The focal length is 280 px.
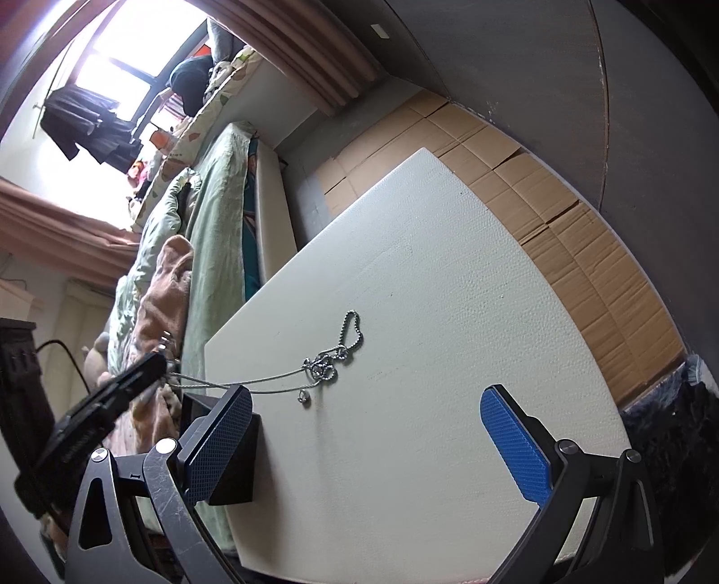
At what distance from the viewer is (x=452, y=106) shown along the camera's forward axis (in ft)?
2.76

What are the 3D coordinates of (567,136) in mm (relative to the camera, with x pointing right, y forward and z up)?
(448, 392, 380)

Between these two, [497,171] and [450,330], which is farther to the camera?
[497,171]

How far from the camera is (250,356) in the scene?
1.062ft

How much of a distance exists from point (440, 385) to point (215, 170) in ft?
3.53

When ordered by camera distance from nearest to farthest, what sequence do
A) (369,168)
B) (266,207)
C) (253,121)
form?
(266,207), (369,168), (253,121)

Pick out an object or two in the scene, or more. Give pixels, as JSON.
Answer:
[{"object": "black box", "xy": [234, 457]}, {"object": "chain", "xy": [335, 359]}]

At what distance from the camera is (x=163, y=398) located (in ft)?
1.32

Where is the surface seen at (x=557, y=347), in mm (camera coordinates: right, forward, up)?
(116, 135, -23)

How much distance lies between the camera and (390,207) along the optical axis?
25.1 cm

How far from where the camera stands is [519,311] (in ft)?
0.52

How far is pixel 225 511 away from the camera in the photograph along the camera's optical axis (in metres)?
0.28

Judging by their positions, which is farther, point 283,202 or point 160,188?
point 160,188

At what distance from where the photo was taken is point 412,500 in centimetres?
16.0

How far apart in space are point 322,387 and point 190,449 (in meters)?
0.18

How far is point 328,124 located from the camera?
1345 millimetres

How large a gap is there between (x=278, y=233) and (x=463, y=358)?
84.4cm

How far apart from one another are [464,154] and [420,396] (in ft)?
2.77
